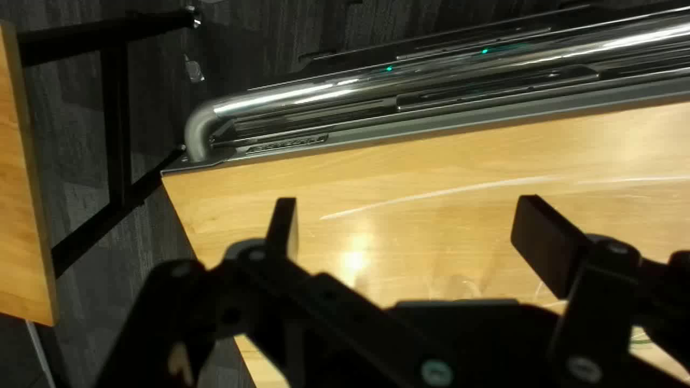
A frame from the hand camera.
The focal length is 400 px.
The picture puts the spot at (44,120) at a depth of 1504 mm.
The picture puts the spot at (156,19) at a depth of 993 mm.
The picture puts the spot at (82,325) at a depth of 2080 mm.
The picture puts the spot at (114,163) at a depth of 1087 mm.
